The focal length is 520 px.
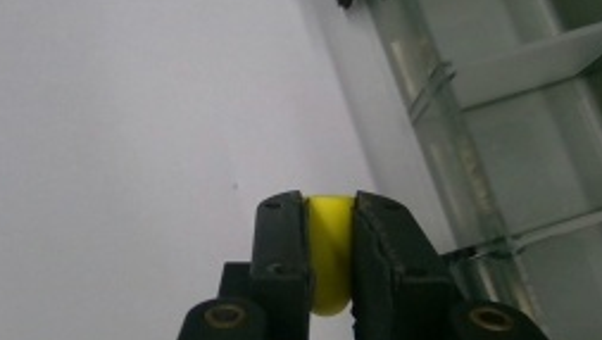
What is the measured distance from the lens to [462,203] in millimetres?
147

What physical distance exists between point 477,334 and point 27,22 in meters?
0.193

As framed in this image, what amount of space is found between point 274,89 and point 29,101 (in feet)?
0.290

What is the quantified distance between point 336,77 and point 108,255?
3.94 inches

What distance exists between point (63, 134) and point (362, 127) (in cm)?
10.6

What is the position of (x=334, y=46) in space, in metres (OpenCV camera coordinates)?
(0.012, -0.044, 0.189)

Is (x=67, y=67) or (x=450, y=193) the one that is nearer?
(x=450, y=193)

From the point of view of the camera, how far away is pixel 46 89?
0.184m

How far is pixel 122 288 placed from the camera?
0.167 metres

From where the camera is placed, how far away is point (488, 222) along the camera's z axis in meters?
0.135

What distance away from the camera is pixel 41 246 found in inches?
6.70

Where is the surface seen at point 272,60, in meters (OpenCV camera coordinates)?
(-0.010, -0.039, 0.187)

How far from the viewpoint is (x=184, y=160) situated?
17.8cm

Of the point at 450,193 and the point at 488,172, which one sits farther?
the point at 488,172

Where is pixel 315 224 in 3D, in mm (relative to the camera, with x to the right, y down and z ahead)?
(2, 10, 90)

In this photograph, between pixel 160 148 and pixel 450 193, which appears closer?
pixel 450 193

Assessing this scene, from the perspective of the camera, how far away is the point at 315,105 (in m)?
0.183

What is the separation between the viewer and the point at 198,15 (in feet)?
0.628

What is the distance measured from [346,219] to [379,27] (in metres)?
0.106

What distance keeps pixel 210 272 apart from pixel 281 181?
0.127 feet

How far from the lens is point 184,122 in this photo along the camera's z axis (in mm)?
181
